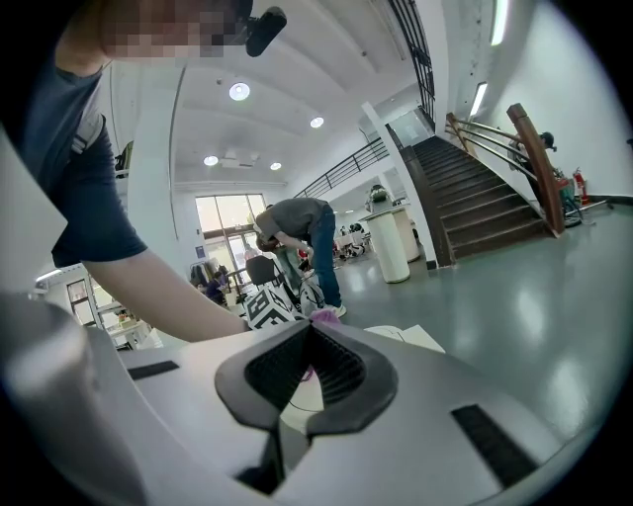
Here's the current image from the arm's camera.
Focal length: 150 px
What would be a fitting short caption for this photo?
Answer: Gripper's view of a bright indoor hall
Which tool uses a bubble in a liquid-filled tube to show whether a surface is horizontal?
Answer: A spirit level
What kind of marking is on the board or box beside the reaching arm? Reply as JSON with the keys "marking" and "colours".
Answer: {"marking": "blocky square marker pattern", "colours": ["black", "white"]}
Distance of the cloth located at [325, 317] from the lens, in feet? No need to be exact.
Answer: 1 ft
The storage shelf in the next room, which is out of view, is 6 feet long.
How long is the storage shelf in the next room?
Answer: The storage shelf in the next room is 6 feet long.
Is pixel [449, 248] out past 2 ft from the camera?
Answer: yes
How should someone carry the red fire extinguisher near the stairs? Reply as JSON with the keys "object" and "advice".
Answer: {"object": "red fire extinguisher", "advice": "Hold it upright by its handle and leave the safety pin in place"}
